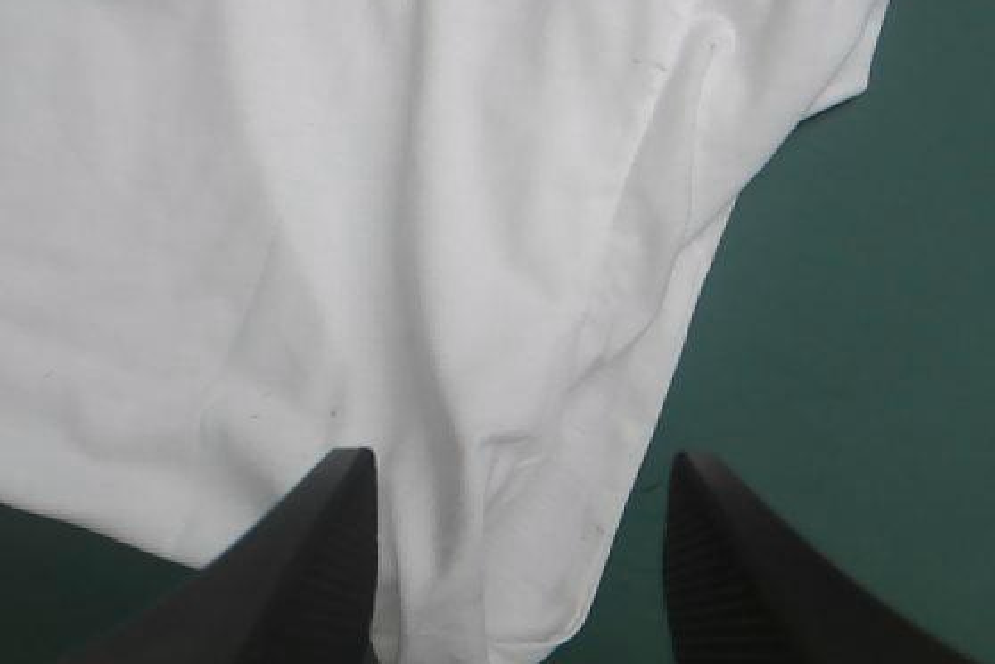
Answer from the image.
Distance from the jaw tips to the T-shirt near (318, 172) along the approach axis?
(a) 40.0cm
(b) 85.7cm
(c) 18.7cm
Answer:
(c) 18.7cm
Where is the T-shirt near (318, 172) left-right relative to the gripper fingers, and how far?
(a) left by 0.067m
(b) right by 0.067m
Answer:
(a) left by 0.067m
